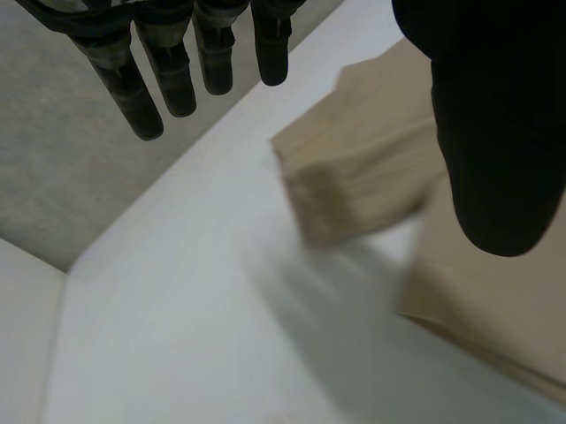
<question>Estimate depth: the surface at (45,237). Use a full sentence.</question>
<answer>The camera sees the surface at (45,237) at a depth of 64.9 centimetres.</answer>
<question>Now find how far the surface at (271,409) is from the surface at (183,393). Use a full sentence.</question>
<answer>The distance separating the surface at (183,393) and the surface at (271,409) is roughly 10.7 centimetres.</answer>
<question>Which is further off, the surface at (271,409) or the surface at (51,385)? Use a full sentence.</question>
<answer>Comparing how far the surface at (271,409) and the surface at (51,385) are from the camera, the farther is the surface at (51,385).</answer>
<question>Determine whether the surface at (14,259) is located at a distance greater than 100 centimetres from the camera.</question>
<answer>no</answer>
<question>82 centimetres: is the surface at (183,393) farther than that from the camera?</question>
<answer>no</answer>
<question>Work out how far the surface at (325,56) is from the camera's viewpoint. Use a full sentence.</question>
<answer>The distance between the lens and the surface at (325,56) is 60.0 centimetres.</answer>
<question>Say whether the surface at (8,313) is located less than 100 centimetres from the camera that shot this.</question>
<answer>yes</answer>
